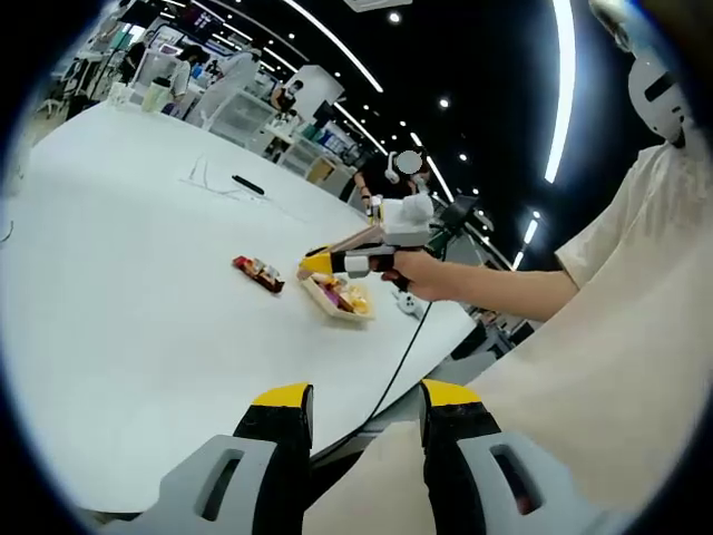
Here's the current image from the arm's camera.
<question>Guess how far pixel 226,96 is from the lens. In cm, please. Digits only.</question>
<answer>113.1</answer>
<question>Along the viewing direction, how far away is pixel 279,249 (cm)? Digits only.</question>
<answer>50.0</answer>
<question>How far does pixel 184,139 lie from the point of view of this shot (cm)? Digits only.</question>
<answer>52.8</answer>
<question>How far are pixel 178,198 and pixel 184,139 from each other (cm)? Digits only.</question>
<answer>42.8</answer>
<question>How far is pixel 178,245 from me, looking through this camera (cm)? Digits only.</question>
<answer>27.9</answer>
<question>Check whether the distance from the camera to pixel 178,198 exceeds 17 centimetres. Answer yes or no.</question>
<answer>Yes.</answer>
